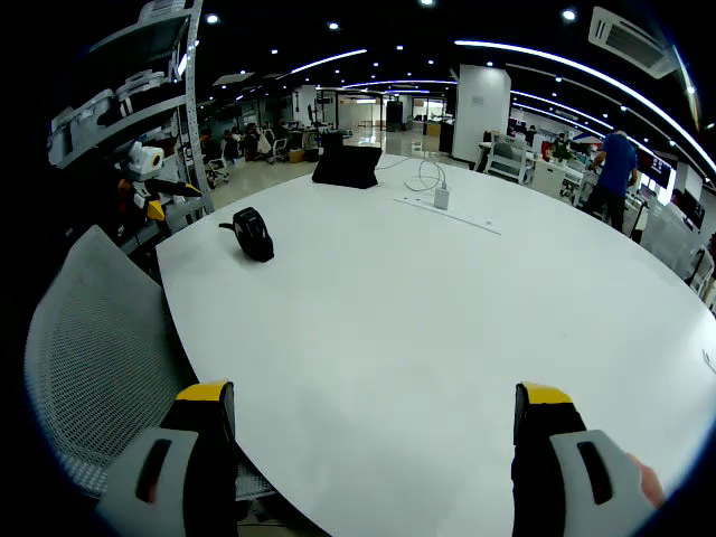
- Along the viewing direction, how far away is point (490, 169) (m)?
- 2.50 meters
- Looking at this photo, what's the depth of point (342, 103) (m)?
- 4.90 meters
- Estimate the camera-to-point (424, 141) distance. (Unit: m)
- 5.00 meters
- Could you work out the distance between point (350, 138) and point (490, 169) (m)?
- 3.56 meters
